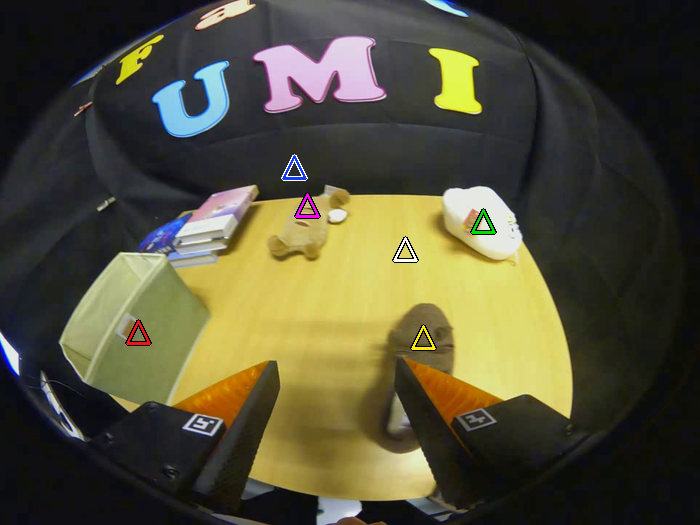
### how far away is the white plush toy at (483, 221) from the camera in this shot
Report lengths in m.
0.378 m

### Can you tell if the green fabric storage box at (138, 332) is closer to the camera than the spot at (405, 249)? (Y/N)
Y

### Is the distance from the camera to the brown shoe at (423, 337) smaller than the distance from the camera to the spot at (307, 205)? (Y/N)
Y

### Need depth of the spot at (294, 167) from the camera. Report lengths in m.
0.707 m

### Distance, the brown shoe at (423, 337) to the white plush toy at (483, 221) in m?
0.266 m

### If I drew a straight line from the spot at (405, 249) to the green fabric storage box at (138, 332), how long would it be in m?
0.522 m

